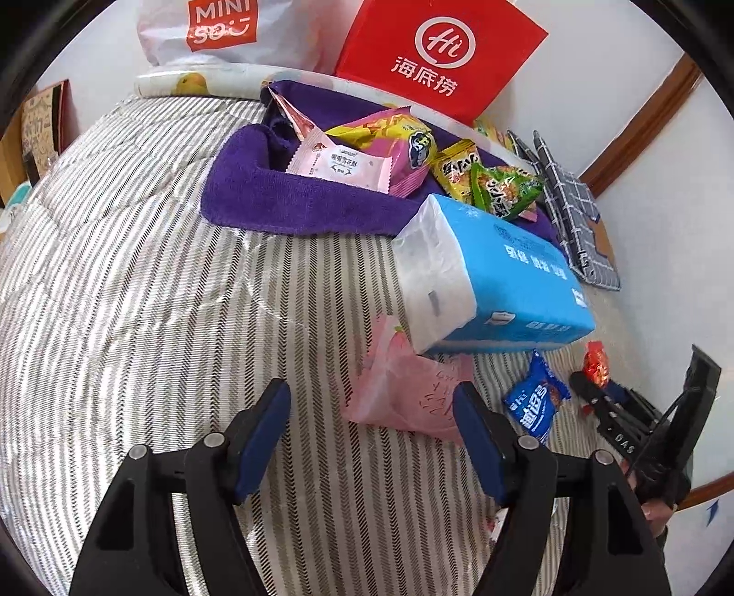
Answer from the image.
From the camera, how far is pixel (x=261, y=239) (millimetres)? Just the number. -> 161
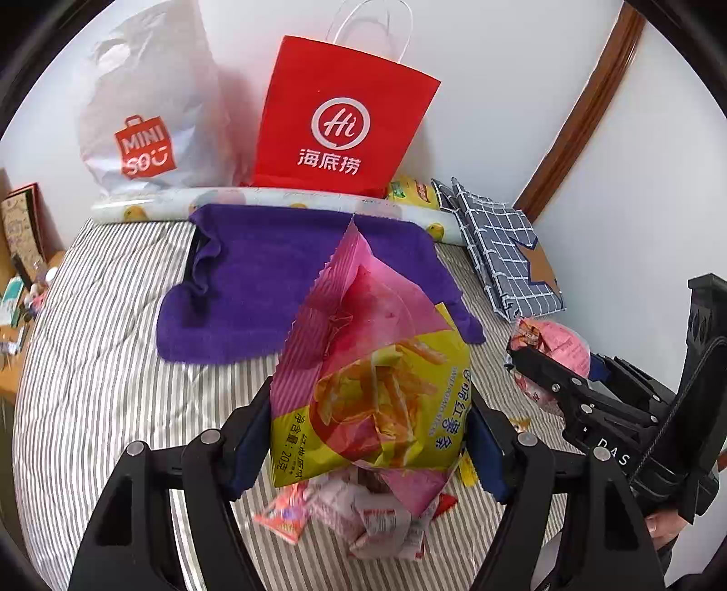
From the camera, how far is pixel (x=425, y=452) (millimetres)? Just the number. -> 80
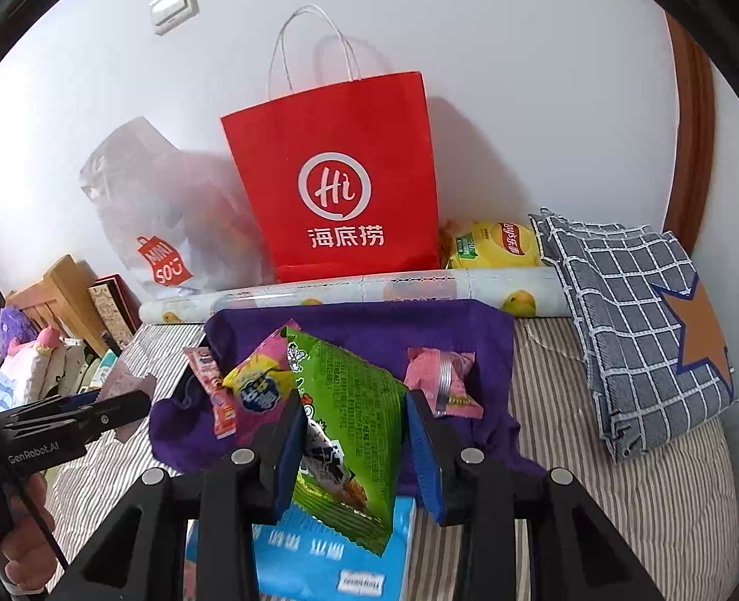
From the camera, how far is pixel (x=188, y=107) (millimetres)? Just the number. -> 364
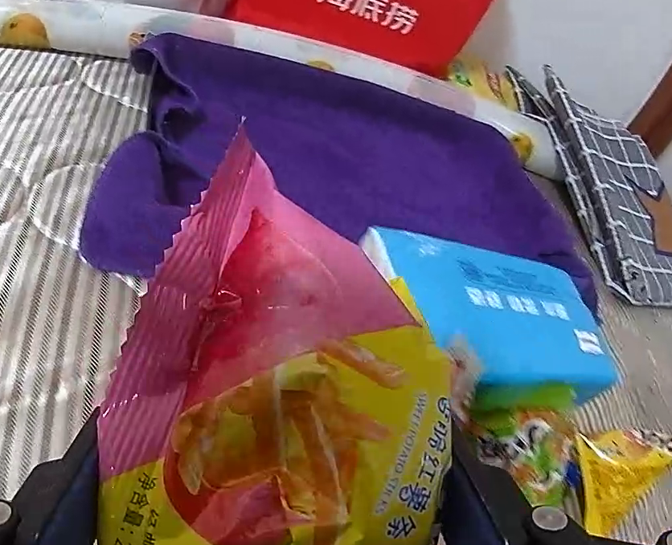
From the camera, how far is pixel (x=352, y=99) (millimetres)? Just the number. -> 413
